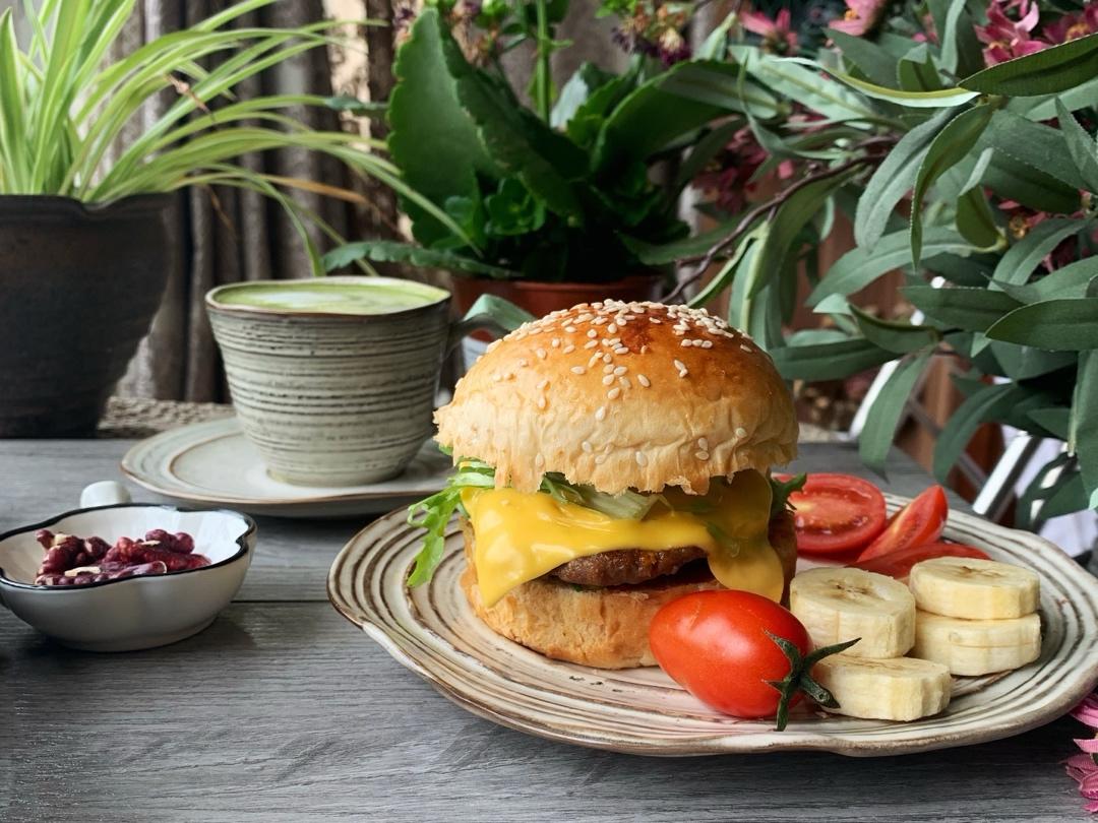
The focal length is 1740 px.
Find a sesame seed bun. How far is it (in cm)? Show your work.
Position in the image: (622, 399)
Endpoints: (438, 409), (791, 399)
Size in the image = √((791 − 438)² + (409 − 399)²) = 353 px
Actual size ≈ 10.7 cm
Depth = focal length × actual size ÷ size in the image = 1740 × 10.7 ÷ 353 = 52.7 cm
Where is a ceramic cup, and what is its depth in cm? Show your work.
Position in the image: (334, 373)
Endpoints: (225, 362), (436, 382)
Size in the image = √((436 − 225)² + (382 − 362)²) = 212 px
Actual size ≈ 7.8 cm
Depth = focal length × actual size ÷ size in the image = 1740 × 7.8 ÷ 212 = 64.0 cm
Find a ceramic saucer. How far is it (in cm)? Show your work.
Position in the image: (249, 483)
Endpoints: (122, 461), (438, 490)
Size in the image = √((438 − 122)² + (490 − 461)²) = 317 px
Actual size ≈ 12.0 cm
Depth = focal length × actual size ÷ size in the image = 1740 × 12.0 ÷ 317 = 65.9 cm
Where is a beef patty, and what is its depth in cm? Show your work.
Position in the image: (657, 562)
Endpoints: (549, 575), (795, 535)
Size in the image = √((795 − 549)² + (575 − 535)²) = 249 px
Actual size ≈ 7.6 cm
Depth = focal length × actual size ÷ size in the image = 1740 × 7.6 ÷ 249 = 53.1 cm
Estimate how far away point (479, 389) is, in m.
0.548
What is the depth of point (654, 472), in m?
0.515
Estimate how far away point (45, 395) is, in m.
0.746
